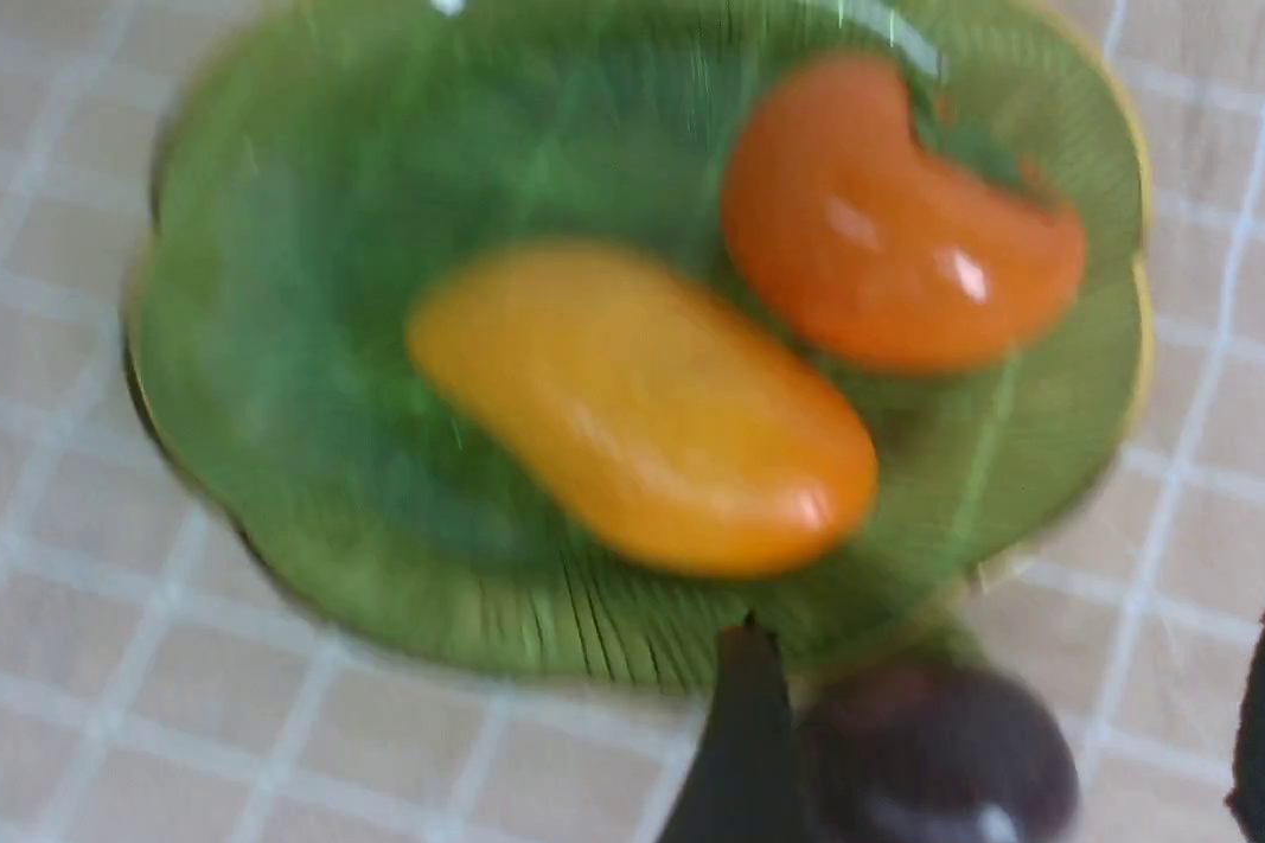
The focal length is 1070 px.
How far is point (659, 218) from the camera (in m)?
0.305
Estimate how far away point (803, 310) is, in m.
0.248
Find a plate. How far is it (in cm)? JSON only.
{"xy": [407, 132], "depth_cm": 30.6}
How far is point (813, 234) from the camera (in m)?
0.237
